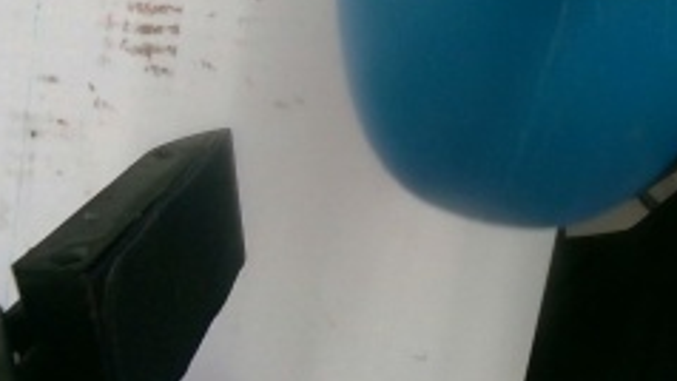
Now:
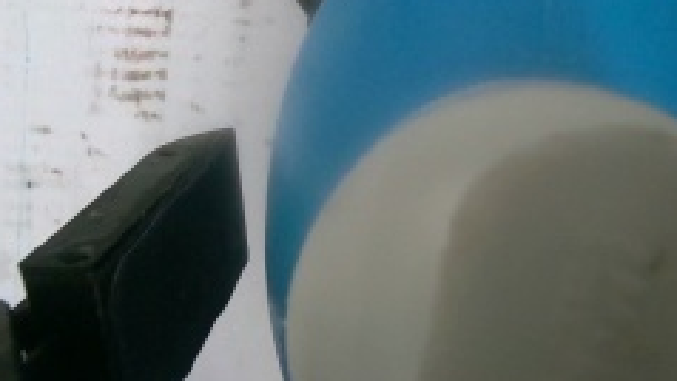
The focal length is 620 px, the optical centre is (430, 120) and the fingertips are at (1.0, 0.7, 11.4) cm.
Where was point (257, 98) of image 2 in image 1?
[270, 59]
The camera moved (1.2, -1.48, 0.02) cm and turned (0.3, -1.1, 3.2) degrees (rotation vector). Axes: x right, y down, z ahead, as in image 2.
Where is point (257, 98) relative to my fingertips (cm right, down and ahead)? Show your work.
In image 1: (270, 59)
Lens distortion: small
With the camera's turn undone = (270, 59) rotated by (-0.3, 1.1, -3.2) degrees = (280, 71)
Shift in y = 71 - 98 = -27 px
Pixels from centre = 71 - 120 = -49 px
Depth = (focal length * move down - pixels from centre * move ahead) / shift = (620 * (-1.48) - (-49) * 0.02) / (-27) = (-917.6 - (-0.98)) / (-27) = -916.62 / (-27) = 33.9 cm
Right of the camera = (x - centre x) * depth / focal length = (257 - 430) * 33.9 / 620 = -9.5 cm
Down from the camera = (y - centre y) * depth / focal length = (98 - 120) * 33.9 / 620 = -1.2 cm
Offset = (right, down, depth) - fingertips = (-9.5, -1.2, 33.9) - (1.0, 0.7, 11.4) = (-10.5, -1.9, 22.5) cm
Between the fingers? no
